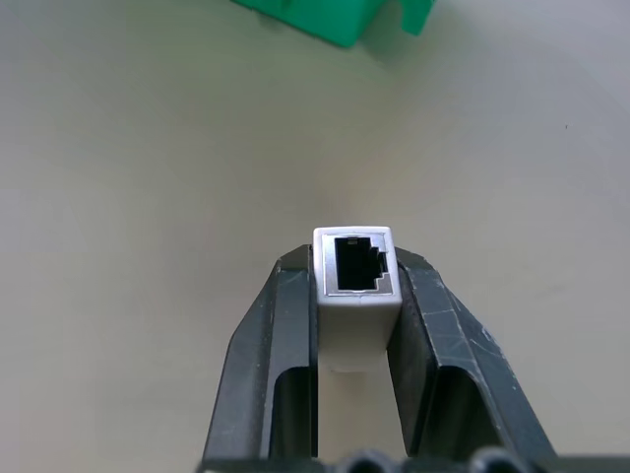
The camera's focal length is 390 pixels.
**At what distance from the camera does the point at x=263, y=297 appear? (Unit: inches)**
2.9 inches

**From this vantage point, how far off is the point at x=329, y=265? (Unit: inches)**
3.1 inches

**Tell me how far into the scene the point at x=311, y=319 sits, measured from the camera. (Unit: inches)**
2.7 inches

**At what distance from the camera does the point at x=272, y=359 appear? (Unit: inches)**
2.5 inches

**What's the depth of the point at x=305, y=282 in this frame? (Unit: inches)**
2.9 inches

